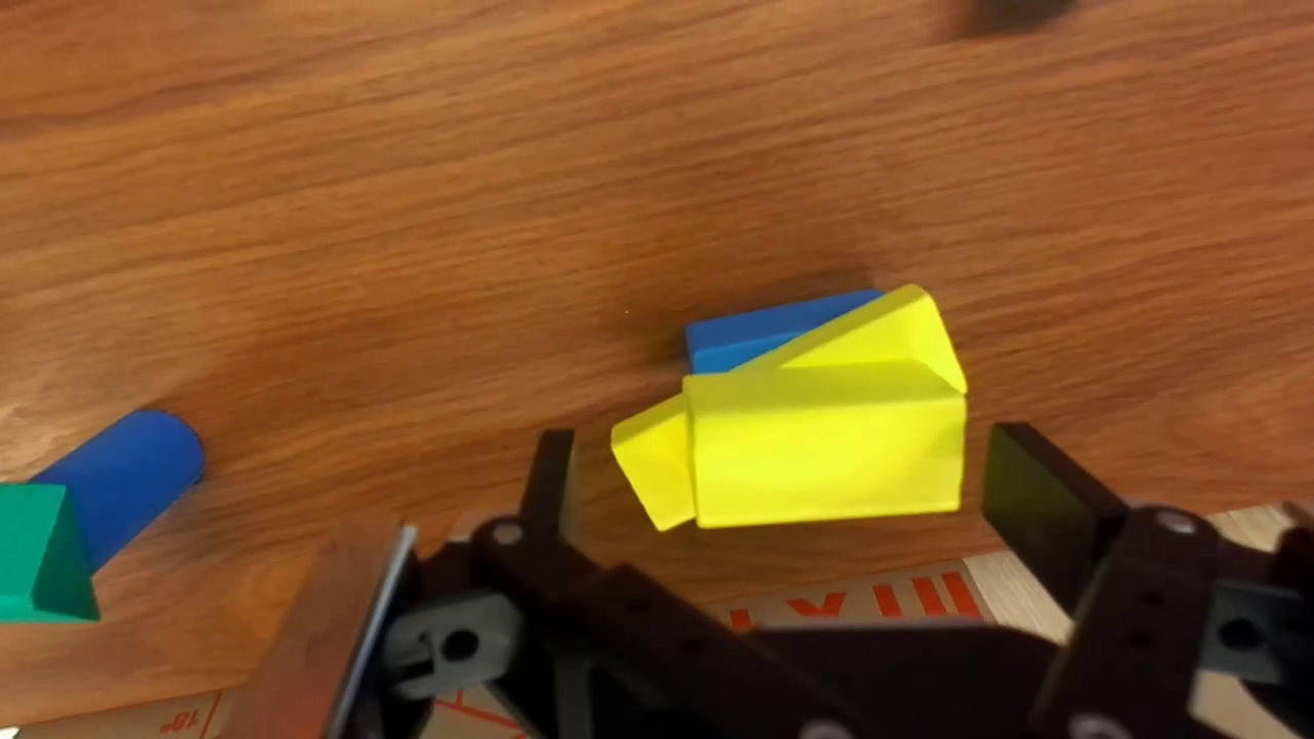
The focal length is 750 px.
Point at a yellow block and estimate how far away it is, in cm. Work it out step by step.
Pixel: (827, 442)
Edges: (693, 452), (963, 434)
Apparent size = sqrt((963 - 693)**2 + (452 - 434)**2) = 271 px
Real size ~ 5.9 cm
Distance from the camera = focal length * real size / apparent size = 750 * 5.9 / 271 = 16.3 cm
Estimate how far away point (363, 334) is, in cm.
23.5
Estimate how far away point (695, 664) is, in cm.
8.1
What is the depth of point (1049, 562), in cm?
13.6
